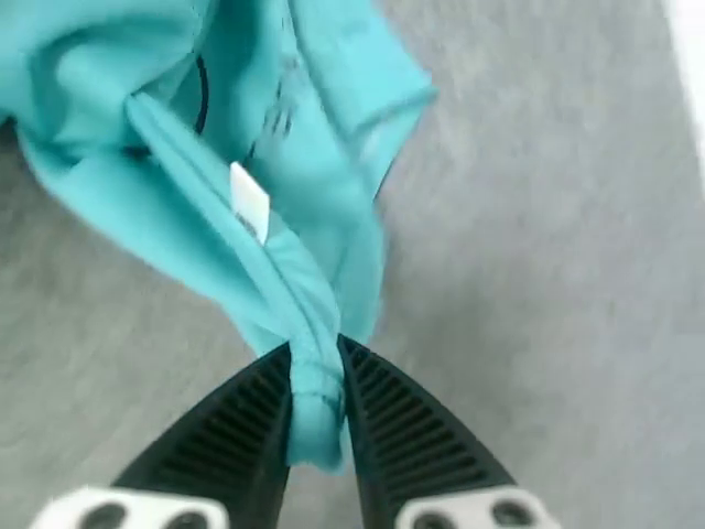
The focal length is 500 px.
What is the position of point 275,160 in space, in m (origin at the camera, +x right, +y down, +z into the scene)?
(-0.038, -0.046, 0.217)

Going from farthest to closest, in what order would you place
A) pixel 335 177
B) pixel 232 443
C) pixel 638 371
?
1. pixel 638 371
2. pixel 335 177
3. pixel 232 443

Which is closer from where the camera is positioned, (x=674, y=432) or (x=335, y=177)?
(x=335, y=177)

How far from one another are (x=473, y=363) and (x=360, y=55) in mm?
176

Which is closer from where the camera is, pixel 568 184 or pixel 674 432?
pixel 568 184

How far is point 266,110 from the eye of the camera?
21.3 cm

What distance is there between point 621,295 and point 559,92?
5.18 inches

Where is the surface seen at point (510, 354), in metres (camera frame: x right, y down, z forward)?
(0.087, 0.052, 0.293)

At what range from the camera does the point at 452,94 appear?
0.26 metres

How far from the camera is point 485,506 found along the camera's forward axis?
74mm

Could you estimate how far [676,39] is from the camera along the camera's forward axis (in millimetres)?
297

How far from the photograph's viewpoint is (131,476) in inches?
3.11

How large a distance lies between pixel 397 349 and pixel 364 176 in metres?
0.10

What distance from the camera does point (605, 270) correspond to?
305 millimetres

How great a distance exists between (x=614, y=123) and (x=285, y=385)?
26.8 centimetres

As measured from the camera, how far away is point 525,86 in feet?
0.89

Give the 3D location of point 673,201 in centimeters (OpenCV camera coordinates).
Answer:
(19.5, -4.0, 31.4)

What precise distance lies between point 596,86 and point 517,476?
9.31 inches

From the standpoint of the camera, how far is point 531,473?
1.015 feet

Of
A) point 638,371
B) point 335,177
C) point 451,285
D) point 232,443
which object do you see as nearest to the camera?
point 232,443

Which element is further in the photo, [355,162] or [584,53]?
[584,53]

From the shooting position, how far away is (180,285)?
0.23 metres

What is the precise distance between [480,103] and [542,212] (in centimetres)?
7.2
